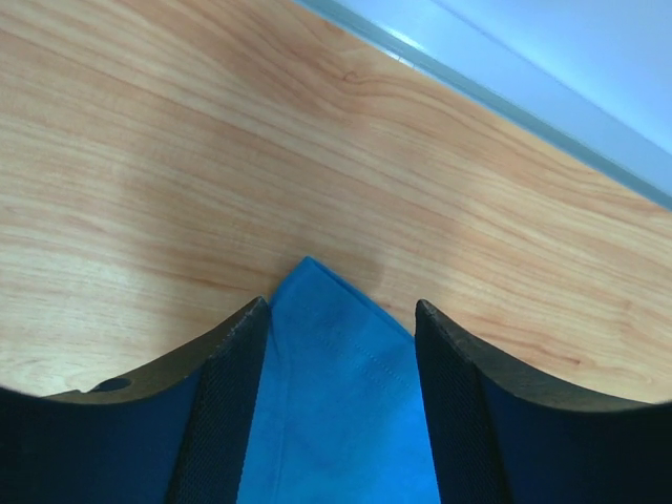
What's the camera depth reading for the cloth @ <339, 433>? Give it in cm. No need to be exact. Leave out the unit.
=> 17
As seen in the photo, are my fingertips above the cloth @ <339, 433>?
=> yes
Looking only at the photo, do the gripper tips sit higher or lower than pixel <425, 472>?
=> higher
